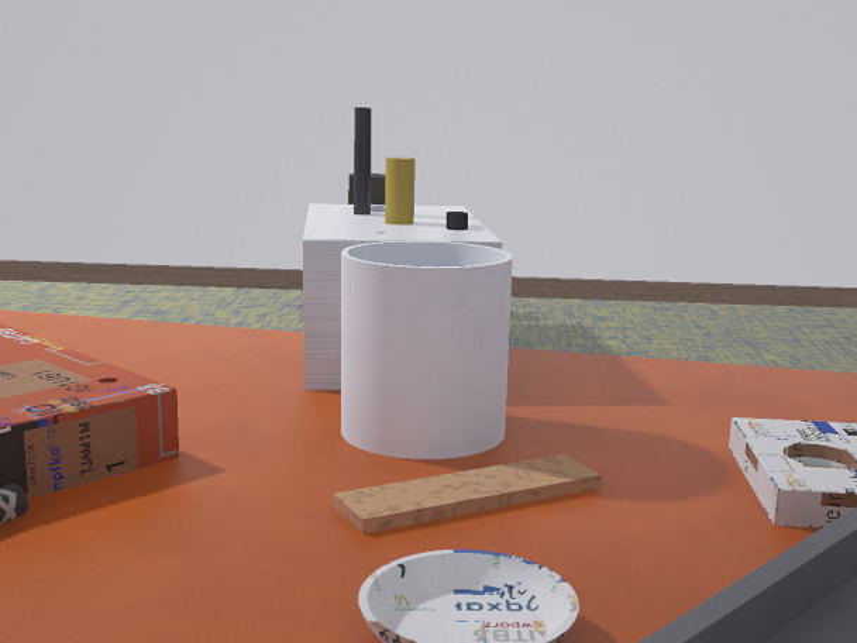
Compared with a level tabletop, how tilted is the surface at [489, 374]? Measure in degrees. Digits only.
90

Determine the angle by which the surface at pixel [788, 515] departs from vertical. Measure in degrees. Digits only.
0

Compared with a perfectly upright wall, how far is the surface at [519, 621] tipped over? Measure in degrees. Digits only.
90

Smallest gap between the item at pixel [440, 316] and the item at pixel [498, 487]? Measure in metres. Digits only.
0.024

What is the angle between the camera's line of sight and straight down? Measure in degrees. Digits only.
77

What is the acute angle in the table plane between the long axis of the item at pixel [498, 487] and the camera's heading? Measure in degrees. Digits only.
62

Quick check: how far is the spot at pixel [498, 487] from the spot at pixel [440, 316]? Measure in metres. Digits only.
0.066

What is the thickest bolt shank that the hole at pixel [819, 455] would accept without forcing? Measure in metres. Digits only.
0.025

